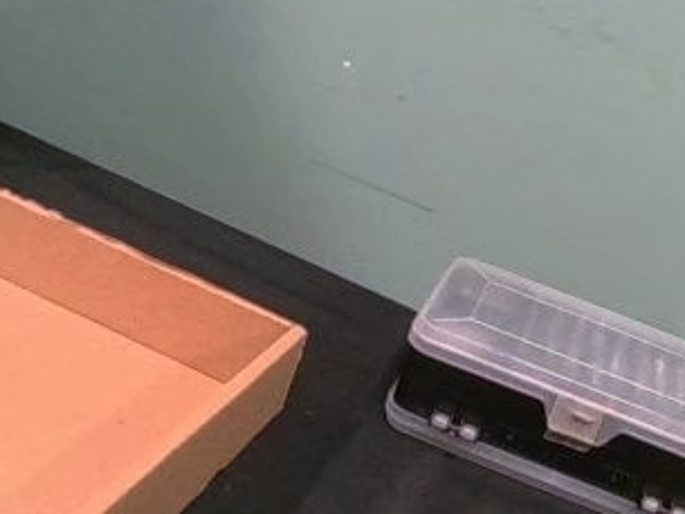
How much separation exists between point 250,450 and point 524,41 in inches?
17.48

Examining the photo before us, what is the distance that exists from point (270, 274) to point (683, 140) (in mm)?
352

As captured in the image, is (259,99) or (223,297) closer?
(223,297)

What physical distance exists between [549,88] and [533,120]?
27 millimetres

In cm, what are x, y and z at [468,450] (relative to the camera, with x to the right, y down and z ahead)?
(5.3, 8.1, 36.6)

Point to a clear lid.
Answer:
[587, 400]

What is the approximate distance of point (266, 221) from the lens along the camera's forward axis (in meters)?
0.825

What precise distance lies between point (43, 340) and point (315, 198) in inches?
17.61

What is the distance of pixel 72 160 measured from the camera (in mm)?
524

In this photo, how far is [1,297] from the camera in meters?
0.385

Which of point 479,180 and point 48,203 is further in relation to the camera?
point 479,180

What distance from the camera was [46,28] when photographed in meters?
0.863

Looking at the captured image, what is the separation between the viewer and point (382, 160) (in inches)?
29.73

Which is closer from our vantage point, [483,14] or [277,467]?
[277,467]

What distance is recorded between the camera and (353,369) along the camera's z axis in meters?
0.413

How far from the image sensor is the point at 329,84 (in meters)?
0.756

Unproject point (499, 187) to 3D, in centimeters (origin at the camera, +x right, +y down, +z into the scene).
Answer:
(12.9, -5.6, 71.7)

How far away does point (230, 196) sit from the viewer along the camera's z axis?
833mm
